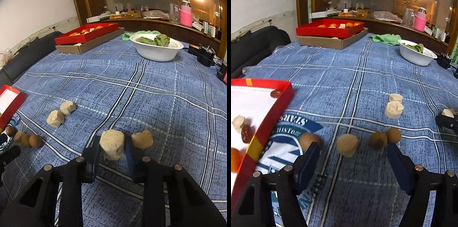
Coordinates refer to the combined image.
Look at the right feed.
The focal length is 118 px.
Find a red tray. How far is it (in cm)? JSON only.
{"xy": [273, 115], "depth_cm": 14.6}
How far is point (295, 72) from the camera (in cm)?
25.1
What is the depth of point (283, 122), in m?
0.159
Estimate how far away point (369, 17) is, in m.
0.703
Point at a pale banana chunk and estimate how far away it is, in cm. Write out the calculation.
Pixel: (347, 145)
Edge pixels: (340, 153), (353, 134)
Size in pixels = √((353 − 340)² + (153 − 134)²) = 23 px
Actual size ≈ 2.7 cm
Distance from the camera = focal length × actual size / size in pixels = 118 × 2.7 / 23 = 13.9 cm
